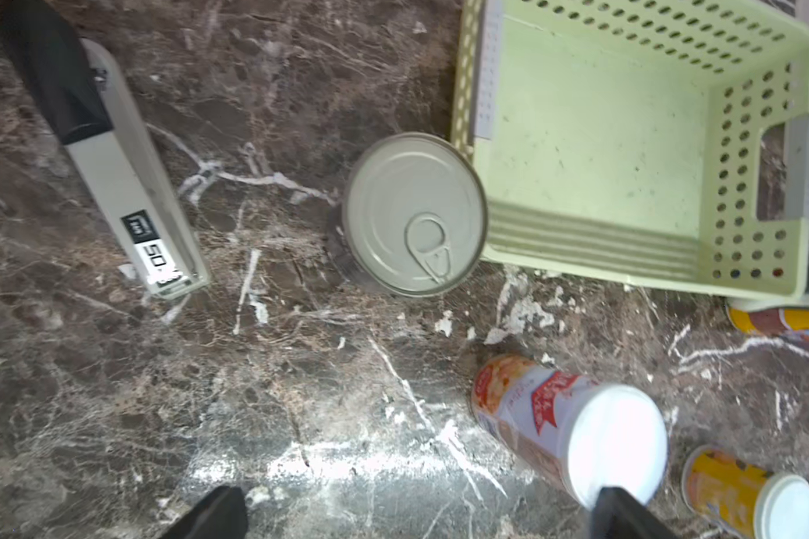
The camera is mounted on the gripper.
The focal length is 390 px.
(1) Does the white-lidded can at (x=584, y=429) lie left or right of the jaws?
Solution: right
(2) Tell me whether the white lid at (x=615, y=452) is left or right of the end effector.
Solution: right
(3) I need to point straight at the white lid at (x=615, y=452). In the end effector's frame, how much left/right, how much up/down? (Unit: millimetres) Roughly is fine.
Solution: right by 104, then down by 78
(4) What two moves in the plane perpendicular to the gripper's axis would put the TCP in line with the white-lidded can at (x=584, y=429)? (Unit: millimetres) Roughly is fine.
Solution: right by 86, then down by 66
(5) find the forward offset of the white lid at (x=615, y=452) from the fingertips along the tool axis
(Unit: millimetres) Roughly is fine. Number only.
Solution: 84
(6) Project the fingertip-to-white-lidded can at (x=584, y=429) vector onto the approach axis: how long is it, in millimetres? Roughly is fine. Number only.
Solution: 87
